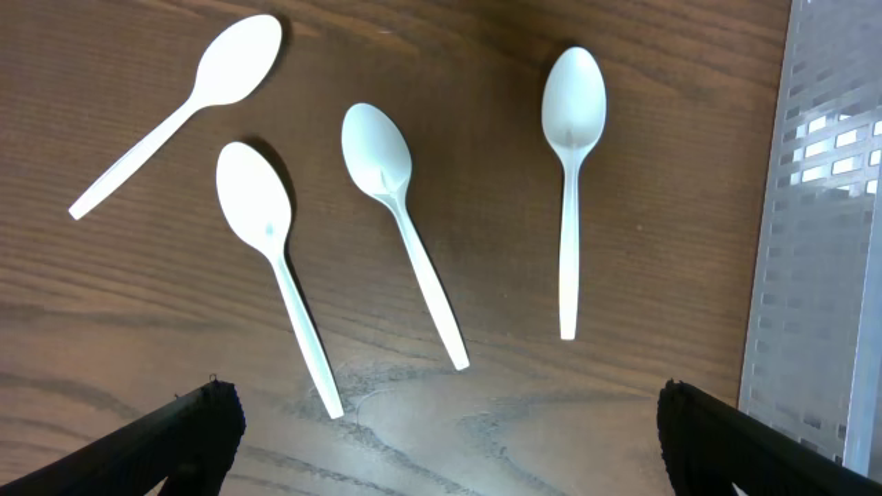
Operator: Which one, up or down in the camera frame, makes the tool point straight at the white utensil at x=375, y=146?
Robot: up
Operator: How far in front of the end effector tip, along its axis, is the white plastic spoon at x=573, y=98? Use inches. Number only.
Robot: 7.9
Operator: how far to strafe and how far to raise or lower to aim at the white plastic spoon at x=573, y=98
Use inches.
Robot: 3.0 right / 1.4 up
Operator: How far off is the white handle at x=305, y=329 from the hand's fingertips? Use inches. Number only.
Robot: 7.4
Operator: Please report the left/right offset of the white utensil at x=375, y=146 from the gripper. Use inches.
Robot: 1.6 left
Operator: how far do I still have to push forward to be even with the white utensil at x=375, y=146
Use inches. Number only.
Robot: 7.5
